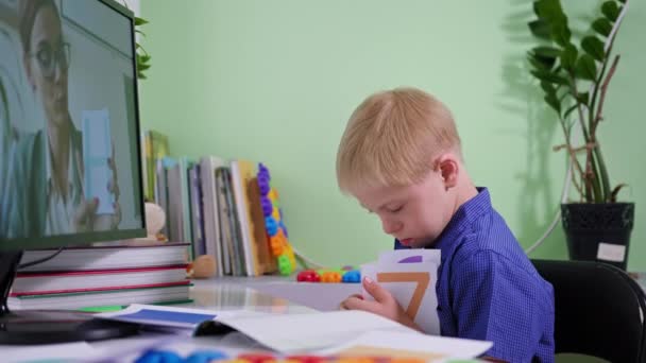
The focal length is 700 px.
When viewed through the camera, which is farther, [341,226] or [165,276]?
[341,226]

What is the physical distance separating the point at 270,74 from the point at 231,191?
0.43 metres

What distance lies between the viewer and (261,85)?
2.19 m

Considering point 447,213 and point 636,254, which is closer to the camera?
point 447,213

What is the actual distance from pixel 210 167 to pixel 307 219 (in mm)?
354

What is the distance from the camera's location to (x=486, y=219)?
1101 mm

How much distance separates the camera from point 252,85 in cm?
219

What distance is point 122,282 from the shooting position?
100cm

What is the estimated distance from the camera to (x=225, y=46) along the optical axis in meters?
2.20

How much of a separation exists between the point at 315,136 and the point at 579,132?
78cm

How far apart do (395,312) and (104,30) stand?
56cm

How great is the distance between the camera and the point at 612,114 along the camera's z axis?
203 cm

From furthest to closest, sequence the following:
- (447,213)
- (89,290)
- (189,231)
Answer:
(189,231) → (447,213) → (89,290)

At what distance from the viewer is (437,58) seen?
213cm

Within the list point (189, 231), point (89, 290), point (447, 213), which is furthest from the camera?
point (189, 231)

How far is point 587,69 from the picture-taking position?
1.93 meters

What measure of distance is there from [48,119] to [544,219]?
1.63m

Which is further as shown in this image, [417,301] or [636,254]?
[636,254]

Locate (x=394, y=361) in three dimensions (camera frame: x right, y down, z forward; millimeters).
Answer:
(46, 116, 453)

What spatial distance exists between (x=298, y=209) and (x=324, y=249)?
147 millimetres

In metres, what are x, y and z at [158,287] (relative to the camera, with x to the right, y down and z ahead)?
(-0.24, 0.16, 1.04)

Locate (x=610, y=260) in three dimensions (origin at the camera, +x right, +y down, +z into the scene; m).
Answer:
(0.74, 0.20, 1.81)

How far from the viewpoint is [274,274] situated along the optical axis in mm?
2020
